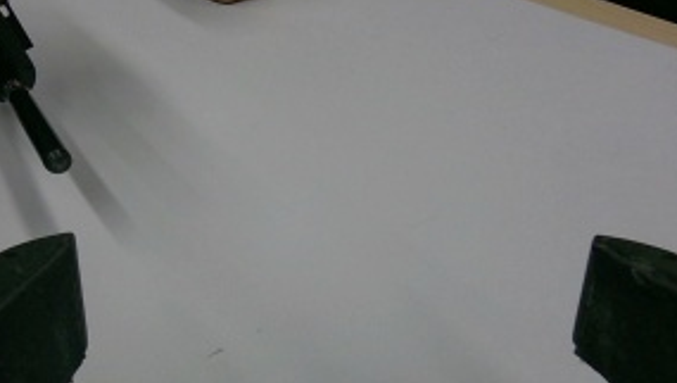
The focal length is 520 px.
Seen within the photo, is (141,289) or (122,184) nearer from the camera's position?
(141,289)

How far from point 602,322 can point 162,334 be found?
0.525ft

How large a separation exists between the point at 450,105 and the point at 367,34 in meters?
0.103

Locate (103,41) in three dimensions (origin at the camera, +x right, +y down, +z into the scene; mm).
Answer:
(-175, -112, 374)

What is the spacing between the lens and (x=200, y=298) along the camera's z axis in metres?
0.211

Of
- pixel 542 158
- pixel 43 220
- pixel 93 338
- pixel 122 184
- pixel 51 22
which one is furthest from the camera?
pixel 51 22

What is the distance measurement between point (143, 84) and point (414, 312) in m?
0.233

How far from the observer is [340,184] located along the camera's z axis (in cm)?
26.9

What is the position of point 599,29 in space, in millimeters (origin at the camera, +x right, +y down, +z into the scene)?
(192, -119, 411)

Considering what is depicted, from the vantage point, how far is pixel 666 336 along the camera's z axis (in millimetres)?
79

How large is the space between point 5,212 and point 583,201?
0.287 metres

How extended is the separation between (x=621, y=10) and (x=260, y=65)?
0.328 meters

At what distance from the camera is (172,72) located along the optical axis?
1.129 feet

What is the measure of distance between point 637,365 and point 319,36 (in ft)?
1.119

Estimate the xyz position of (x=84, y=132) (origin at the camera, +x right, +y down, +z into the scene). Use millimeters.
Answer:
(-150, -35, 292)

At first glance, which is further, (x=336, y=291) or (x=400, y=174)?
(x=400, y=174)

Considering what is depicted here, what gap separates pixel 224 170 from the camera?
273 millimetres

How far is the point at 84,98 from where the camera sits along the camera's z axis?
318mm

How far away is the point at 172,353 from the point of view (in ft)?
0.629

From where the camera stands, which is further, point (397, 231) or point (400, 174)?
point (400, 174)

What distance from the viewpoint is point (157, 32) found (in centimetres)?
38.7

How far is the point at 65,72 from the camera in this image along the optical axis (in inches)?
13.35

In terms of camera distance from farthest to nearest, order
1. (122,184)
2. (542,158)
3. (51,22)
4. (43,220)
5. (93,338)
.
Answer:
(51,22) → (542,158) → (122,184) → (43,220) → (93,338)
